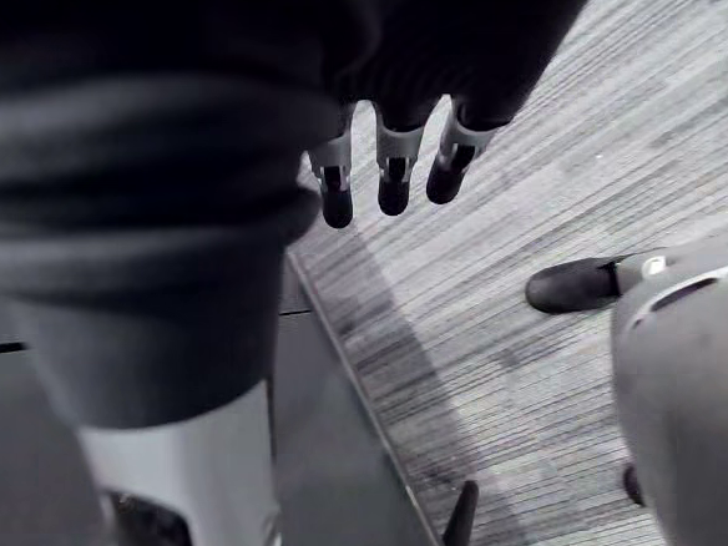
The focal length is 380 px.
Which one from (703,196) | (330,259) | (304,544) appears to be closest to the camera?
(304,544)

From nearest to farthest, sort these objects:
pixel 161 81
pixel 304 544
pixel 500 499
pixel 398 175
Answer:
1. pixel 161 81
2. pixel 398 175
3. pixel 304 544
4. pixel 500 499

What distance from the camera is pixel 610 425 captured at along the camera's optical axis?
527 mm

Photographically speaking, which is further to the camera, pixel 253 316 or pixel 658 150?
pixel 658 150

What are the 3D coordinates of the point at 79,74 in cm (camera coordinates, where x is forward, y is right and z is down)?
(3.7, -2.9, -2.0)

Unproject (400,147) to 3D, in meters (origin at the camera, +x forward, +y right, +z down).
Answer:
(0.131, 0.012, -0.043)

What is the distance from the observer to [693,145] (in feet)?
1.614

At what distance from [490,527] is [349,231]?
555mm

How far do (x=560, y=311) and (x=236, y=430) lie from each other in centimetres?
57.4

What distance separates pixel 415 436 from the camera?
2.156 feet

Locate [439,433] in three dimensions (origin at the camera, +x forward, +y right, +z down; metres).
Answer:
(0.639, 0.128, 0.273)

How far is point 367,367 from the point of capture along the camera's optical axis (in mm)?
703

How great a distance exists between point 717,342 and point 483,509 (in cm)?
63.7

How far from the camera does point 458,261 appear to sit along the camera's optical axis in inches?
24.63

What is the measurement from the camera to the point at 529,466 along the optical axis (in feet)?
1.880

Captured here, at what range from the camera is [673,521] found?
95 millimetres

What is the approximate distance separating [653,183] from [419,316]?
36.8 centimetres

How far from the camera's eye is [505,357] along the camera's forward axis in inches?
23.25

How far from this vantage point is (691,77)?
19.43 inches

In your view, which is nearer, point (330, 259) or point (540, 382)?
point (540, 382)

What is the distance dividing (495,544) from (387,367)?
1.064 feet

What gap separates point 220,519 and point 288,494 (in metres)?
0.257
